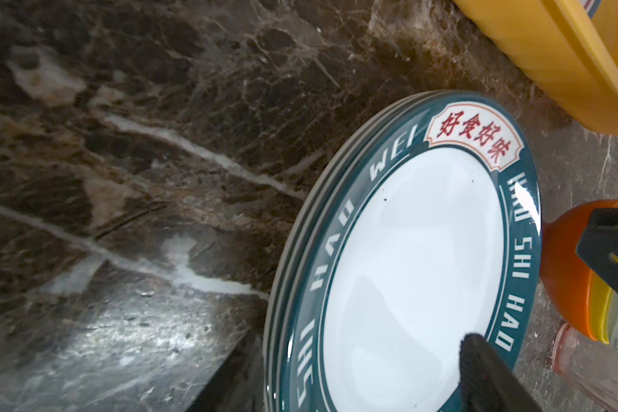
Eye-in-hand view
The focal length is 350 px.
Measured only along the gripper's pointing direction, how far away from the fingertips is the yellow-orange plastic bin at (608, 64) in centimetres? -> roughly 12.6 cm
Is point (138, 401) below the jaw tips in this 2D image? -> yes
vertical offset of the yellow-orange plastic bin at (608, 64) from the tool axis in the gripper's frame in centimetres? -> 4.5 cm up
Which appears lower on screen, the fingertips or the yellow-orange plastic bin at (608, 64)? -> the fingertips
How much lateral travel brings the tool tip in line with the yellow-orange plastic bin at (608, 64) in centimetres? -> 13.7 cm to the right
